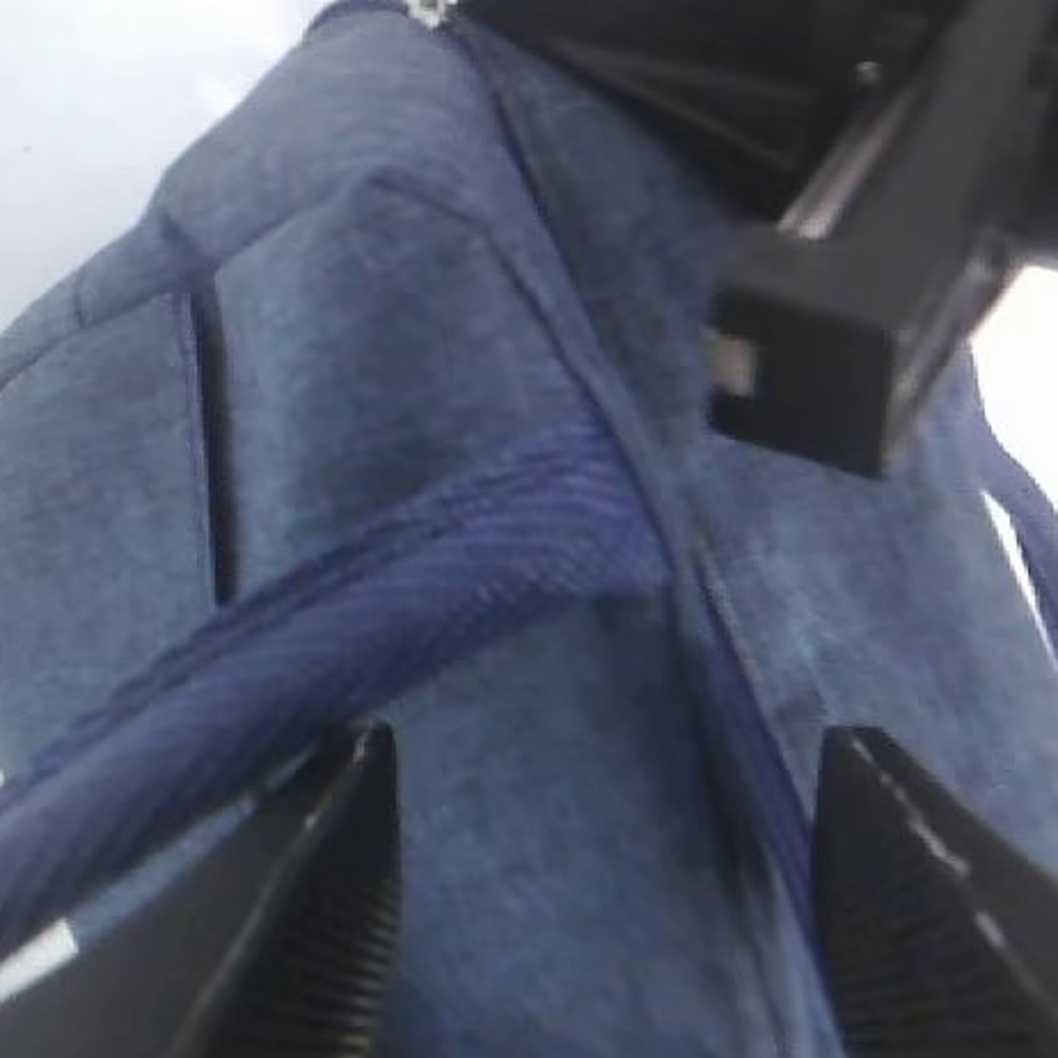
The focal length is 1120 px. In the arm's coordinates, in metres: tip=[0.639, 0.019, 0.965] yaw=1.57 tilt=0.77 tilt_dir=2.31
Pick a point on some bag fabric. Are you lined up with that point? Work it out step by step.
Bag fabric: at (546, 690)
Where the gripper would land, going straight down: (572, 801)
Offset right in the picture ≈ -0.003 m
Offset up in the picture ≈ 0.012 m
Picture right, in the arm's axes = (cos(yaw), sin(yaw)) = (cos(1.57), sin(1.57)) = (0.001, 1.000)
Picture up, in the arm's axes = (-sin(yaw), cos(yaw)) = (-1.000, 0.001)
Move = offset right × picture right + offset up × picture up = -0.003 × (0.001, 1.000) + 0.012 × (-1.000, 0.001) = (-0.012, -0.003) m
Goal = tip + move = (0.639, 0.019) + (-0.012, -0.003) = (0.627, 0.016) m
Distance to move = √((-0.012)² + (-0.003)²) = 0.012 m
Lined up (within 0.02 m)? 0.012 < 0.02, so yes
